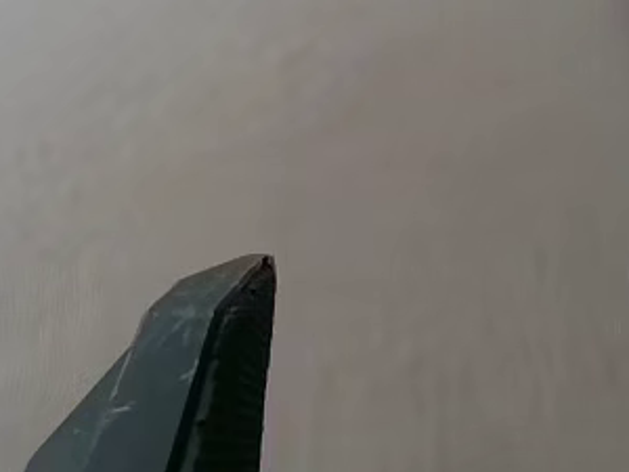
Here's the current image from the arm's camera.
the surface at (361, 61) behind the surface at (76, 158) (depth) (inches)	1.3
the surface at (45, 154) distance to camera (inches)	5.5
the surface at (187, 95) range from camera (inches)	6.0
3D distance between the surface at (80, 319) and the surface at (187, 95) (inches)	2.0
camera range gap the surface at (361, 233) over the surface at (227, 271) (inches)	1.9
depth of the surface at (80, 319) (inches)	4.8
estimated 3D distance, the surface at (76, 158) to the surface at (361, 233) (inches)	1.9
estimated 3D distance, the surface at (227, 271) to the surface at (361, 61) (inches)	3.5
